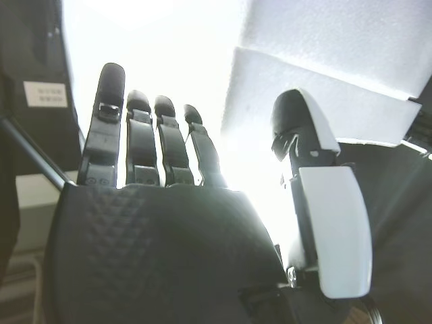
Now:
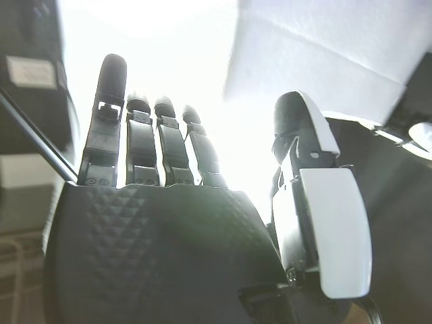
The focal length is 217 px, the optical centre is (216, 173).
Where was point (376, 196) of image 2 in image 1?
[393, 209]
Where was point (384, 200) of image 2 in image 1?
[402, 214]
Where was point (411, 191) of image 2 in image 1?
[430, 204]
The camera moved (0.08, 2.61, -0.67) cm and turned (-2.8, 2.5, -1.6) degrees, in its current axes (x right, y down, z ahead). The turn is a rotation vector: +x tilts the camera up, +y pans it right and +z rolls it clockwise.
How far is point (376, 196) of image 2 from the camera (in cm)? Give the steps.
Match in image 1: (393, 209)
Lens distortion: too large to triangulate
Depth ≈ 77.8 cm
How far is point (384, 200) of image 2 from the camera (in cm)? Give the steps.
Match in image 1: (402, 214)
Lens distortion: too large to triangulate
Depth ≈ 76.5 cm
